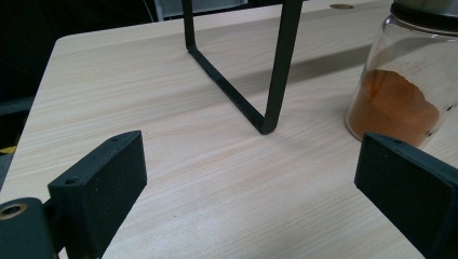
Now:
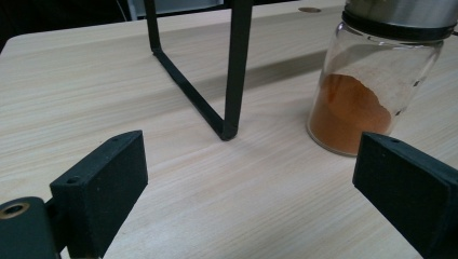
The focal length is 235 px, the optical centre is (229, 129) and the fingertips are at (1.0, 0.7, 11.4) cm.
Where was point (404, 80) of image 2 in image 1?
[455, 74]
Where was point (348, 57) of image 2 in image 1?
[394, 52]
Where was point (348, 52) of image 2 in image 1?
[394, 46]
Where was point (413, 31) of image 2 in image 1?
out of view
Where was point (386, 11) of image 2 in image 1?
[442, 2]
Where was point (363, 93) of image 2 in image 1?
[408, 89]
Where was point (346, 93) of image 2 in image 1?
[389, 89]
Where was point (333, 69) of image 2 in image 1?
[377, 64]
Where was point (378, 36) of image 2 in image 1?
[433, 28]
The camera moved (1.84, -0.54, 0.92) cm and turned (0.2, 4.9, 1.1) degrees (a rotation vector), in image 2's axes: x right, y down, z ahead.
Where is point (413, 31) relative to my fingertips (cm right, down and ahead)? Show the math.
Same point in image 1: out of view, so can't triangulate
Depth by eye ≈ 15.1 cm
Right of the camera = (x − centre x) × depth ÷ focal length = (413 − 229) × 15.1 ÷ 235 = 11.8 cm
Down from the camera = (y − centre y) × depth ÷ focal length = (31 − 129) × 15.1 ÷ 235 = -6.3 cm
Offset = (right, down, depth) − fingertips = (11.8, -6.3, 15.1) − (1.0, 0.7, 11.4) = (10.8, -7.0, 3.7) cm
Between the fingers? no
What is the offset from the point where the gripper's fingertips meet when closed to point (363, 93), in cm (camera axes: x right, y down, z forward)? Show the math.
Same point in image 1: (408, 89)
Lens distortion: small, but the point shifts too little to triangulate reliably
Depth by eye ≈ 18.2 cm
Right of the camera ≈ 10.5 cm
Down from the camera ≈ -2.9 cm
Offset = (right, down, depth) − fingertips = (10.5, -2.9, 18.2) − (1.0, 0.7, 11.4) = (9.5, -3.6, 6.8) cm
Between the fingers? no
